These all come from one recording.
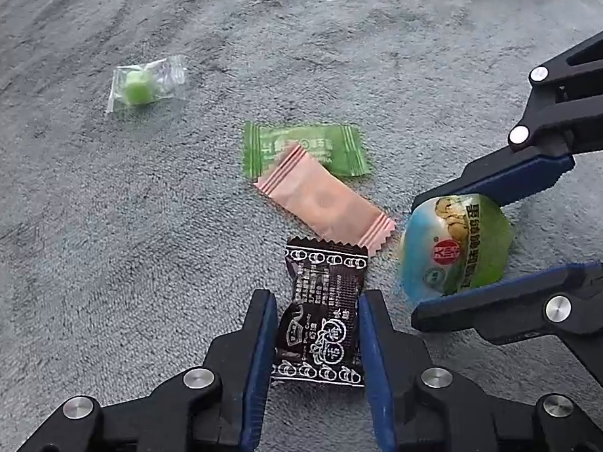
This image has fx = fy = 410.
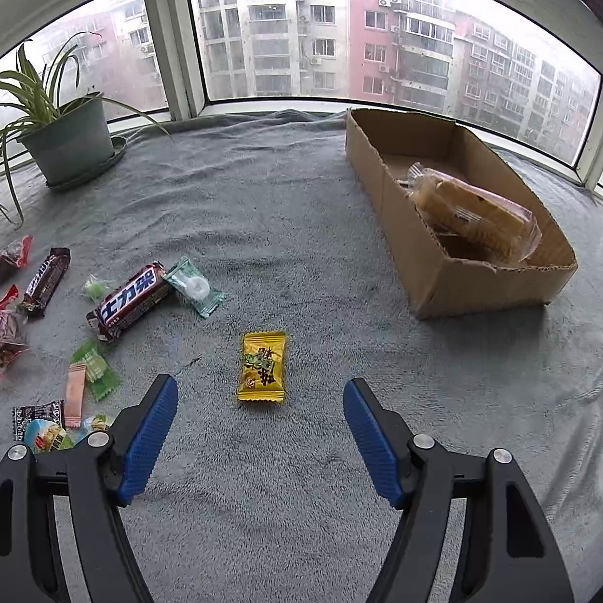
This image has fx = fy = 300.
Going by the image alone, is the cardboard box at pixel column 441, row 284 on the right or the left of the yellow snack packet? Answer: Right
